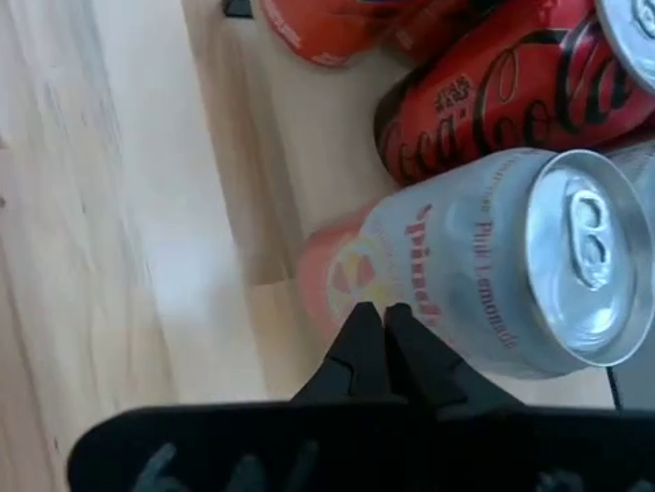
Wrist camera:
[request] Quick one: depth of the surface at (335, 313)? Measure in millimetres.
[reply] 174 mm
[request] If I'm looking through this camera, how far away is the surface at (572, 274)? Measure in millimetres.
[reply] 111 mm
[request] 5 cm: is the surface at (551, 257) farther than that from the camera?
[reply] yes
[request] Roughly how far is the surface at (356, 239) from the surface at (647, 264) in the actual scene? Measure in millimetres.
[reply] 89 mm
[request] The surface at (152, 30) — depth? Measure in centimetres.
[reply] 23.4 cm
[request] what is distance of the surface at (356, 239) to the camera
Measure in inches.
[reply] 6.3 in
